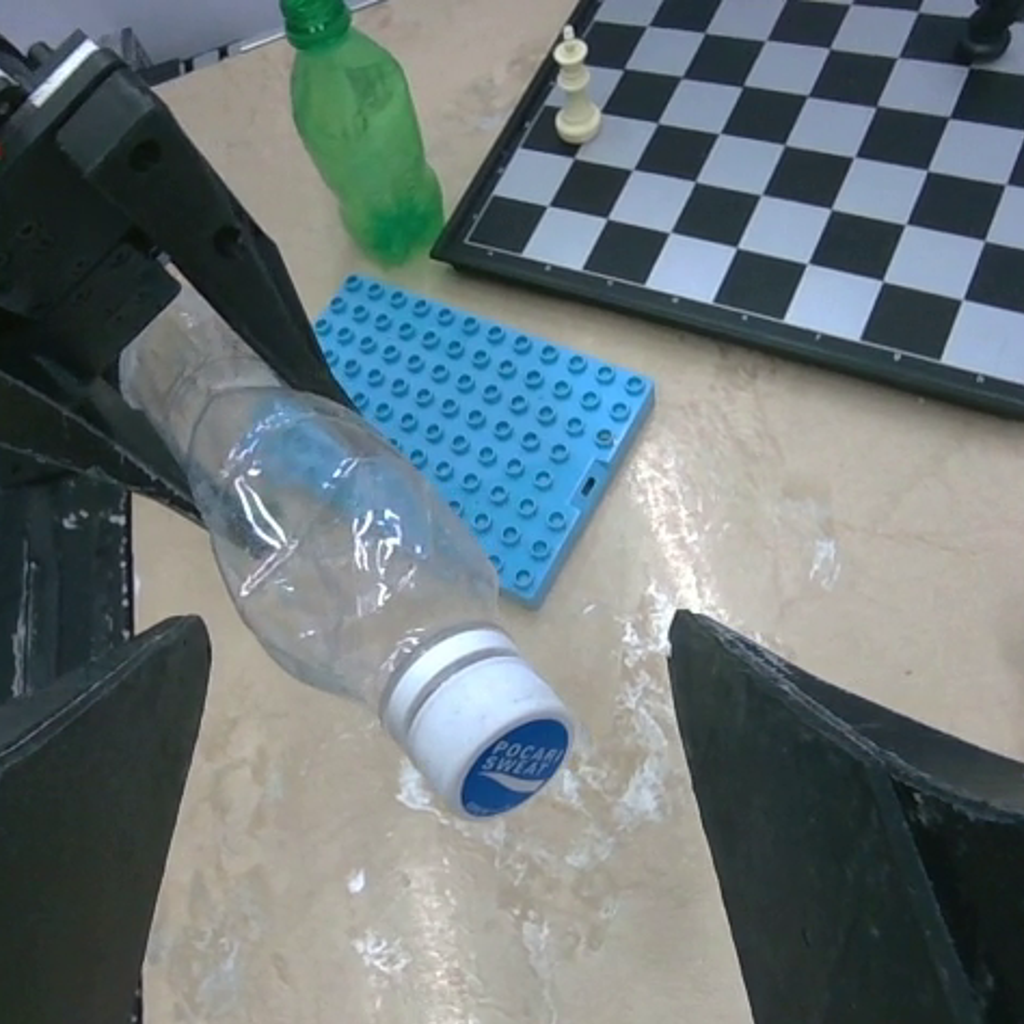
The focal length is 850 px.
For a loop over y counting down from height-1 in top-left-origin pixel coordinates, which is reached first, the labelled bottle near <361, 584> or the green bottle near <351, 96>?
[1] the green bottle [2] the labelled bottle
2
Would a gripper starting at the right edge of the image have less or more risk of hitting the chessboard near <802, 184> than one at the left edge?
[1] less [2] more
2
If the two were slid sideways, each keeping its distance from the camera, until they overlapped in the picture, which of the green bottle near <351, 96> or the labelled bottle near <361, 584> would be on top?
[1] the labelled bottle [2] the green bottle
1
